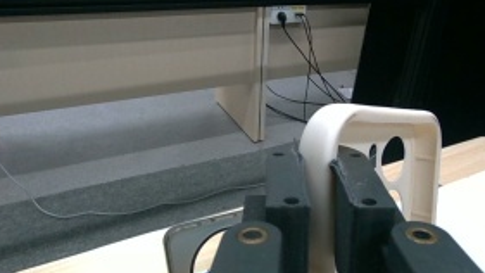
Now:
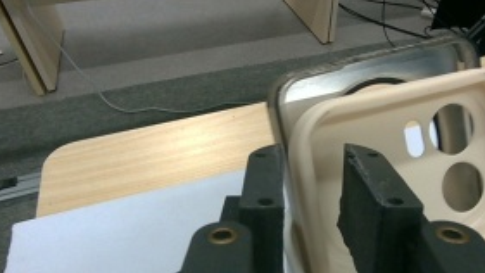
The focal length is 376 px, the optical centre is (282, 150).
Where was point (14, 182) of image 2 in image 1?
out of view
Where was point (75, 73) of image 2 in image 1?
[6, 180]
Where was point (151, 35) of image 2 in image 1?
[89, 139]
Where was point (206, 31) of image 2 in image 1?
[144, 134]
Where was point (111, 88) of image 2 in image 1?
[45, 194]
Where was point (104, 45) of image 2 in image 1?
[40, 151]
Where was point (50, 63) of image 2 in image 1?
out of view
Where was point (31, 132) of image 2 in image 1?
out of view
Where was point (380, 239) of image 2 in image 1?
on the gripper
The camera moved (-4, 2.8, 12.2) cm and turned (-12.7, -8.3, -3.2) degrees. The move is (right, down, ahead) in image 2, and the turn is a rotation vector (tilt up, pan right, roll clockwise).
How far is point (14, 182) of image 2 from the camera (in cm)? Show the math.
Match in image 1: out of view, so can't triangulate
Depth ≈ 109.2 cm
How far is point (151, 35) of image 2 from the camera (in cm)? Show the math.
Match in image 1: (89, 139)
Lens distortion: small
Without the rotation = (89, 139) rotated by (12.7, 8.3, 3.2) degrees = (152, 48)
Shift in y = 48 - 35 = 13 px
Pixels from centre = 48 - 150 = -102 px
Depth = (focal length * move down - pixels from centre * move ahead) / shift = (376 * 2.8 - (-102) * 12.2) / 13 = (1052.8 - (-1244.4)) / 13 = 2297.2 / 13 = 176.7 cm
